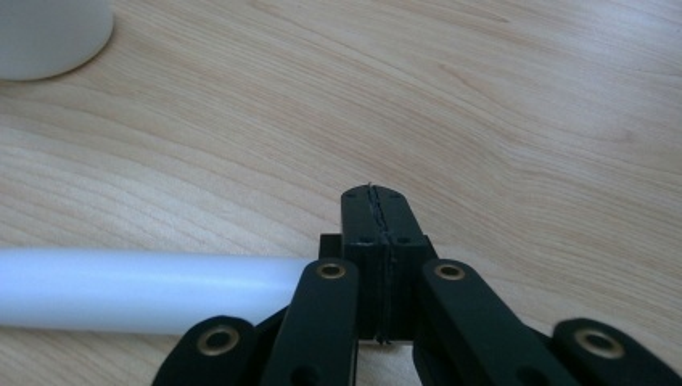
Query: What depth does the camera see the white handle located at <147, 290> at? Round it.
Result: About 10 centimetres.
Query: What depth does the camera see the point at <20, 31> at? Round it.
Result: About 15 centimetres.
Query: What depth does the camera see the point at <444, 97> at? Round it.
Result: About 17 centimetres.
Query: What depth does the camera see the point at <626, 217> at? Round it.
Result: About 14 centimetres.
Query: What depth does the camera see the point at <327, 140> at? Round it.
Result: About 16 centimetres.
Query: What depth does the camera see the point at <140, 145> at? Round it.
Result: About 15 centimetres.
